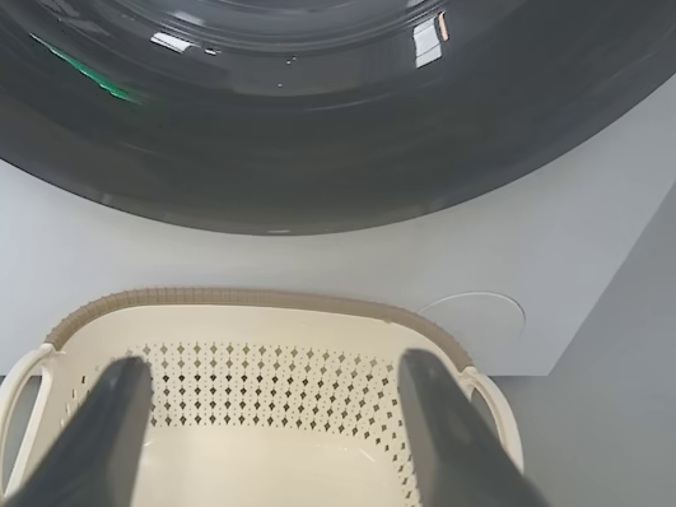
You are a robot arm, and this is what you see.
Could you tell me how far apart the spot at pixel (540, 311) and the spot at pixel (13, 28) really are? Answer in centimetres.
Just about 40.8 cm.
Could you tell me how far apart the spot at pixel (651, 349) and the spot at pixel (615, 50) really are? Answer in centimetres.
Just about 43.0 cm.
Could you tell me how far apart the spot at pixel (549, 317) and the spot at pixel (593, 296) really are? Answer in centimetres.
Just about 3.7 cm.
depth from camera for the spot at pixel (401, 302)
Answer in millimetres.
That's 467 mm.
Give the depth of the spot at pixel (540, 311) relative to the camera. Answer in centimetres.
Estimated at 49.8 cm.
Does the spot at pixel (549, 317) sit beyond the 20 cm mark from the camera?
yes
